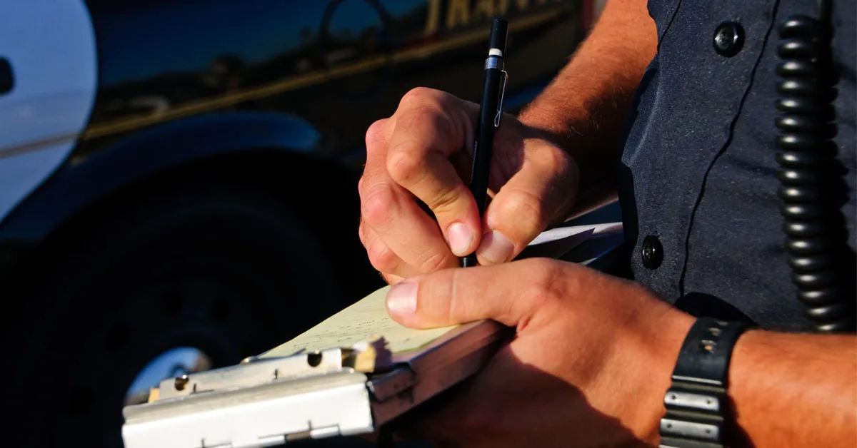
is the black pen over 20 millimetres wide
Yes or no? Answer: No.
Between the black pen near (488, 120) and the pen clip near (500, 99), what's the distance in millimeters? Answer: Around 15 millimetres.
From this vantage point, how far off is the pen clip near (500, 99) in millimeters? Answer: About 664 millimetres from the camera.
